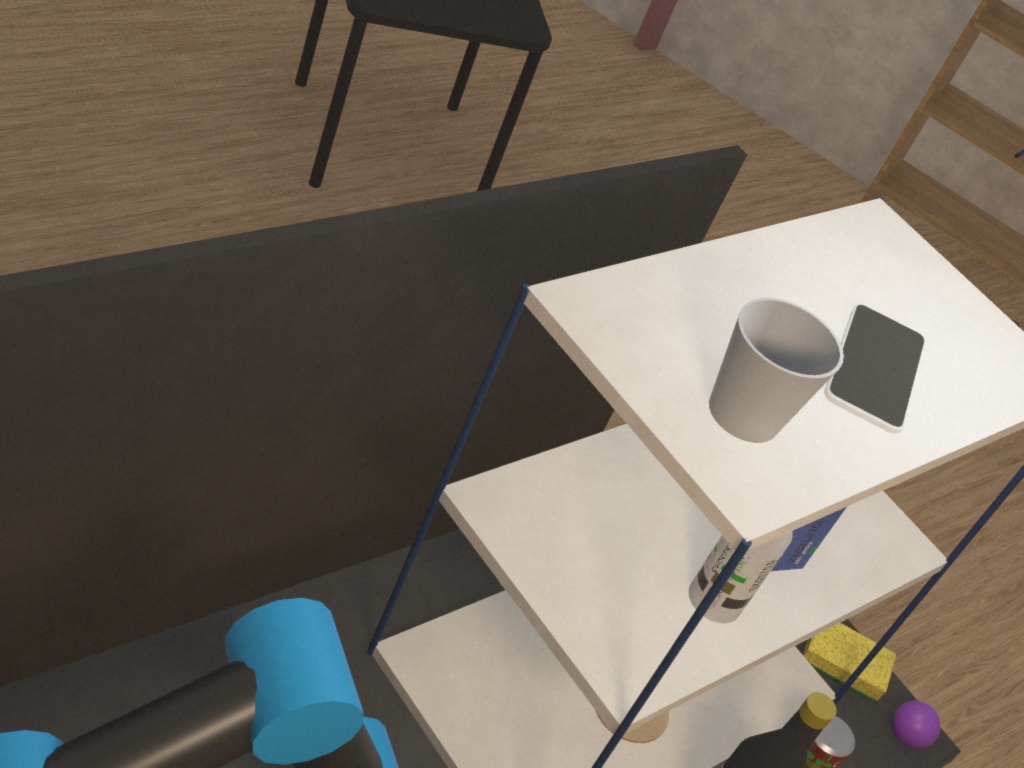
the sponge @ (846,656) distance to camera - 1.83 m
camera depth of the ball @ (916,724) - 1.76 m
the phone @ (877,369) distance from viewpoint - 1.34 m
sensor-to-cup @ (763,386) distance - 1.17 m
pixel (783,17) depth value - 3.92 m
pixel (869,624)–the cup @ (763,386) distance - 1.79 m
